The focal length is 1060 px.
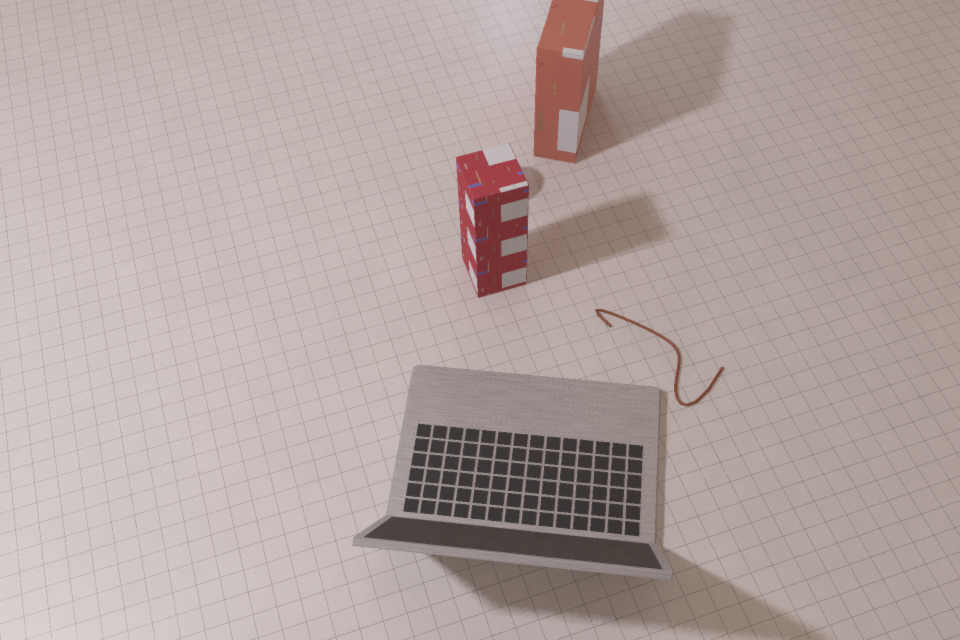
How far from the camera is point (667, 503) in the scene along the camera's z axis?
1202mm

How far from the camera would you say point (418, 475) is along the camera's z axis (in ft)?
3.98

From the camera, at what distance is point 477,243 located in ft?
4.16

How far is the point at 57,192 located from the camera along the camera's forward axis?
4.851 feet

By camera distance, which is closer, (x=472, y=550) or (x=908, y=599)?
(x=472, y=550)

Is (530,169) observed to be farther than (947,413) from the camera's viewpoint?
Yes

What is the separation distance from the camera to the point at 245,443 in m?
1.26

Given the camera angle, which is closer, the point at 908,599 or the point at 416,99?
the point at 908,599

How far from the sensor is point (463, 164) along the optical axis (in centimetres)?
122.8

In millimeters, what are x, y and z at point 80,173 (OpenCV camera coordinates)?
(-562, -206, 1497)

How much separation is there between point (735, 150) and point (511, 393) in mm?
507

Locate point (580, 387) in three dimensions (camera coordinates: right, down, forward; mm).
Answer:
(120, 81, 1274)

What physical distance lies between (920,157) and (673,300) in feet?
1.43

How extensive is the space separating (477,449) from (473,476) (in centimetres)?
3.4

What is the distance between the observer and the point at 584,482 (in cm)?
120.5

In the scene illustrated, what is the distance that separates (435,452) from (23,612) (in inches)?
18.82

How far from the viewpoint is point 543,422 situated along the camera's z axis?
49.18 inches
